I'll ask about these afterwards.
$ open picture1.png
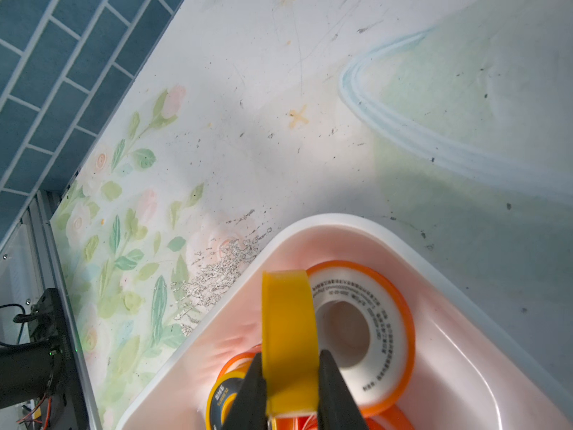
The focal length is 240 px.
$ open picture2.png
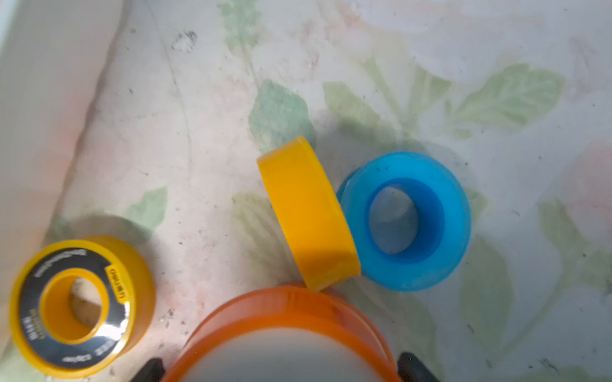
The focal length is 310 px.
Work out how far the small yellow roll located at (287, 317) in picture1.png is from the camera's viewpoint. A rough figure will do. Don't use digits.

Three inches.

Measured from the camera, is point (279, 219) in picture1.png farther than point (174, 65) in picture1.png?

Nope.

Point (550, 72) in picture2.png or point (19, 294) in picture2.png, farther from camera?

Point (550, 72) in picture2.png.

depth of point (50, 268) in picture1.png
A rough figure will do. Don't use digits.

Fifteen inches.

